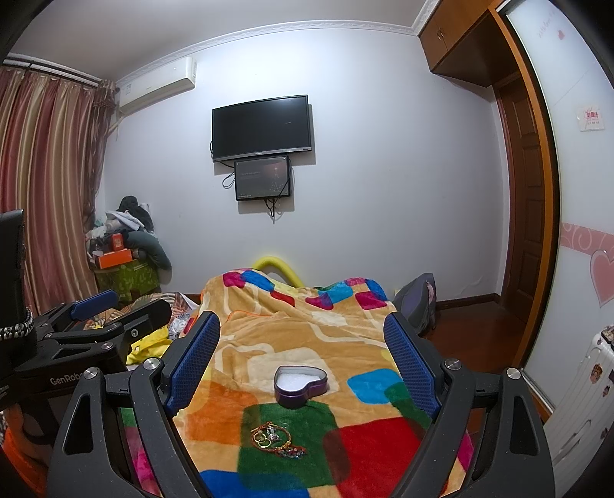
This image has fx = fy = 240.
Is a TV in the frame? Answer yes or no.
yes
